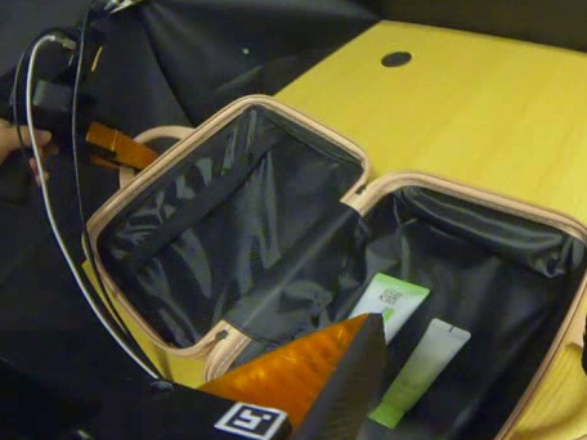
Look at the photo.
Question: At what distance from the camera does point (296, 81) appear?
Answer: 75.8 centimetres

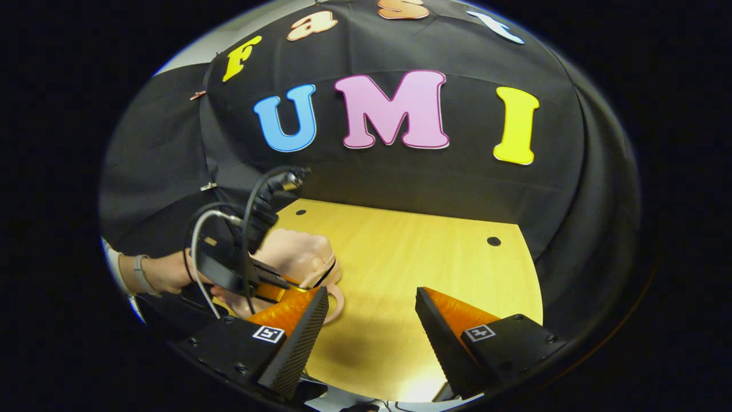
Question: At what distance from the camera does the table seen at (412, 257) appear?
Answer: 53.0 centimetres

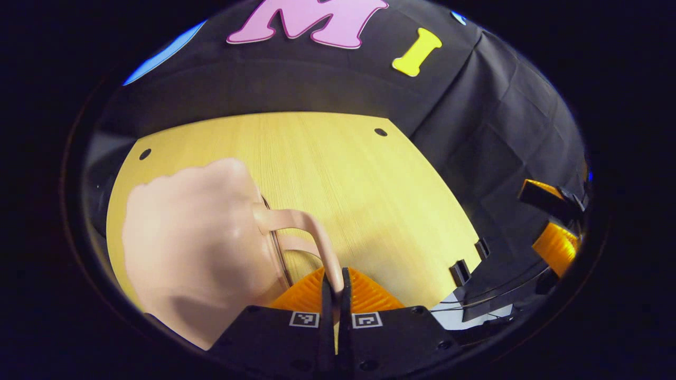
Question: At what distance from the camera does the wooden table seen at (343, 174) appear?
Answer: 36.8 centimetres

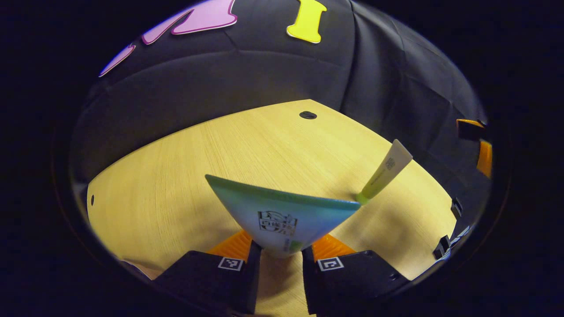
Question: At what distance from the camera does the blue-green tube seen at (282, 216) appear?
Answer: 6.2 centimetres

